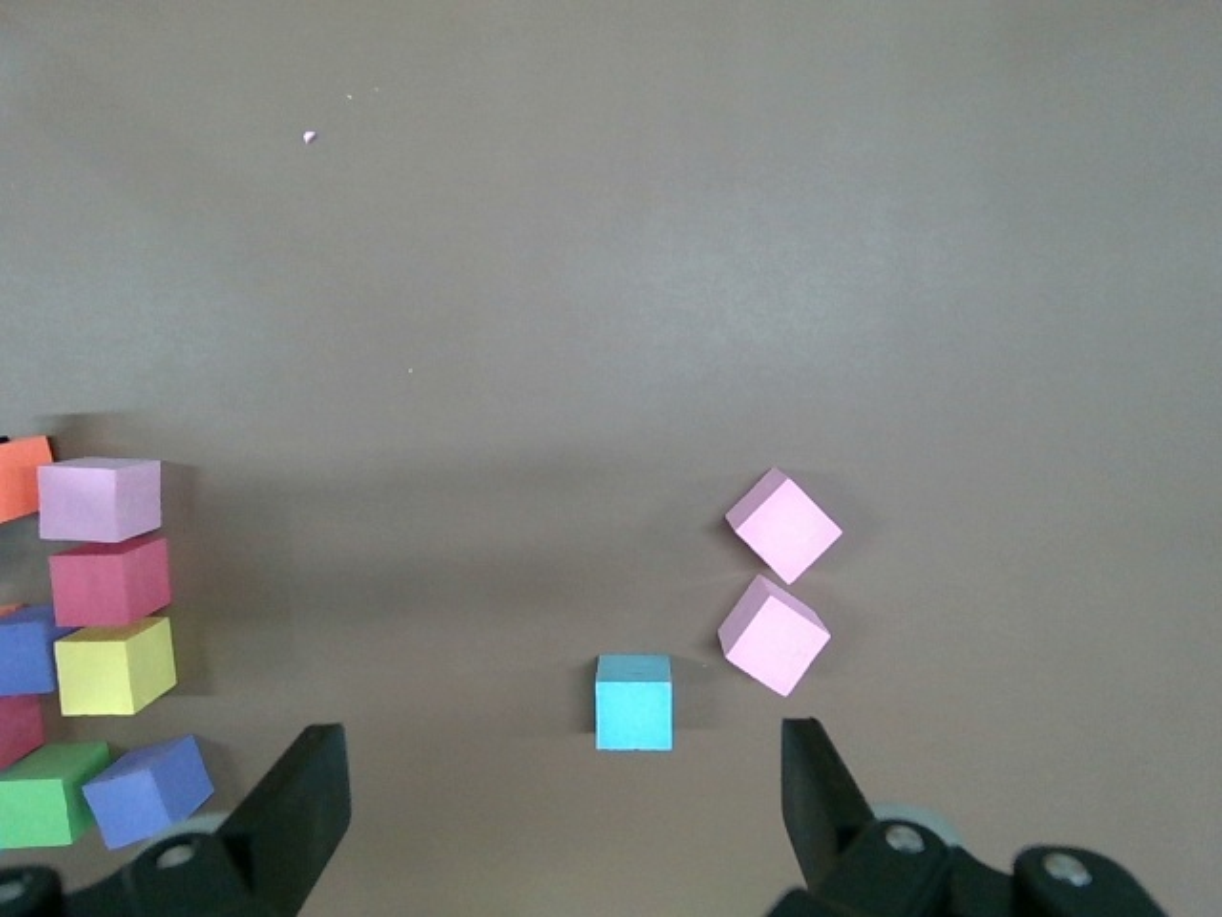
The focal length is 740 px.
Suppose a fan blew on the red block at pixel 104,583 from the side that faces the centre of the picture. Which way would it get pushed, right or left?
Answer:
Left
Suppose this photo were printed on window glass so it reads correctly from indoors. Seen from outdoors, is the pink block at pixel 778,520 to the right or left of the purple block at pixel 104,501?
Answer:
Left
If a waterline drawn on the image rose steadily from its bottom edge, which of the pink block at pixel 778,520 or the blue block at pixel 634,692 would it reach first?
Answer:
The blue block
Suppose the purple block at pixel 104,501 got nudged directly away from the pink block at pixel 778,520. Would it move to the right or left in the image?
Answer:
Left
